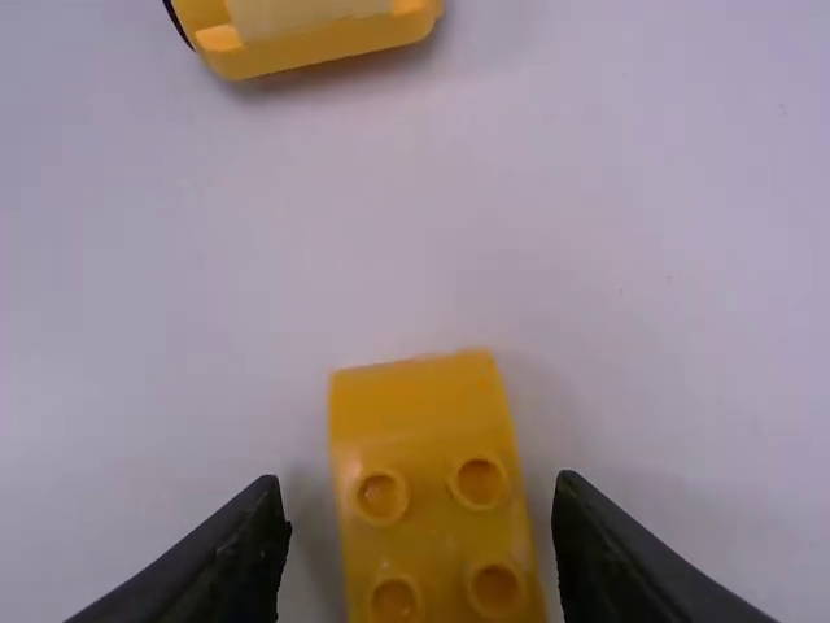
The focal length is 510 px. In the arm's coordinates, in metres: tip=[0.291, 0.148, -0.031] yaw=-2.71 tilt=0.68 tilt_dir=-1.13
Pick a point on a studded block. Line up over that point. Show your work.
Studded block: pixel (427, 408)
Where the gripper would land: (420, 504)
Offset right in the image ≈ 0.001 m
Offset up in the image ≈ 0.017 m
Image right, in the arm's axes = (cos(yaw), sin(yaw)) = (cos(-2.71), sin(-2.71)) = (-0.908, -0.418)
Image up, in the arm's axes = (-sin(yaw), cos(yaw)) = (0.418, -0.908)
Move = offset right · image right + offset up · image up = 0.001 · (-0.908, -0.418) + 0.017 · (0.418, -0.908) = (0.006, -0.016) m
Target = tip + move = (0.291, 0.148) + (0.006, -0.016) = (0.297, 0.132) m
Length of the move = √(0.006² + (-0.016)²) = 0.017 m
Lined up before moving (within 0.02 m)? 0.017 < 0.02, so yes
